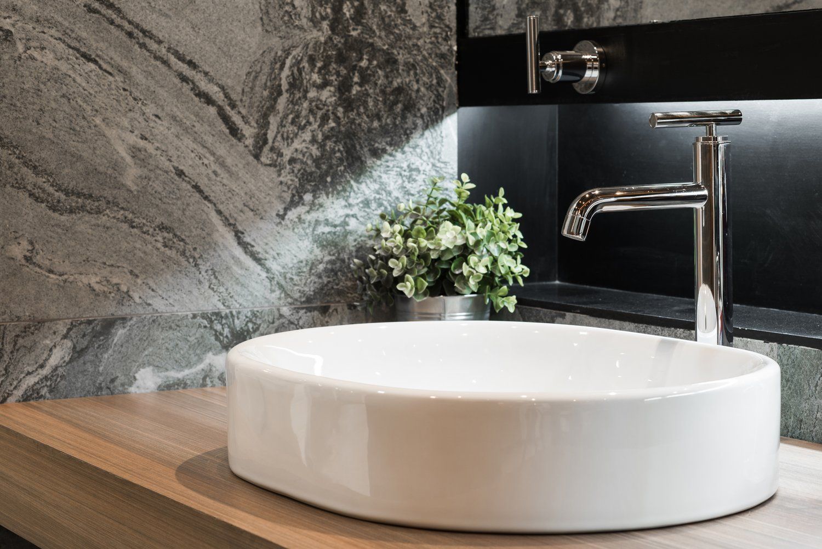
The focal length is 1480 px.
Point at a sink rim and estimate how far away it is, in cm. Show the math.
Position in the image: (514, 394)
Edge pixels: (227, 357), (777, 374)
Apparent size = √((777 − 227)² + (374 − 357)²) = 550 px
Physical size ≈ 42.4 cm
Distance from the camera = focal length × physical size / apparent size = 1480 × 42.4 / 550 = 114.1 cm
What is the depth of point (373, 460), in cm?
115.6
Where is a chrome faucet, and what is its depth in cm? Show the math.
Position in the image: (690, 197)
Edge pixels: (657, 113), (718, 344)
Apparent size = √((718 − 657)² + (344 − 113)²) = 239 px
Physical size ≈ 22.0 cm
Distance from the camera = focal length × physical size / apparent size = 1480 × 22.0 / 239 = 136.2 cm
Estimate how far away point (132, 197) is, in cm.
159.7
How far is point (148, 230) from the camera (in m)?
1.610
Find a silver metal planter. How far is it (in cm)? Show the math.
Position in the image: (443, 308)
Edge pixels: (396, 309), (490, 308)
Apparent size = √((490 − 396)² + (309 − 308)²) = 94 px
Physical size ≈ 10.6 cm
Distance from the camera = focal length × physical size / apparent size = 1480 × 10.6 / 94 = 166.9 cm
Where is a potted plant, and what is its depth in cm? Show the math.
Position in the image: (444, 256)
Edge pixels: (357, 276), (521, 236)
Apparent size = √((521 − 357)² + (276 − 236)²) = 169 px
Physical size ≈ 19.2 cm
Distance from the camera = focal length × physical size / apparent size = 1480 × 19.2 / 169 = 168.1 cm
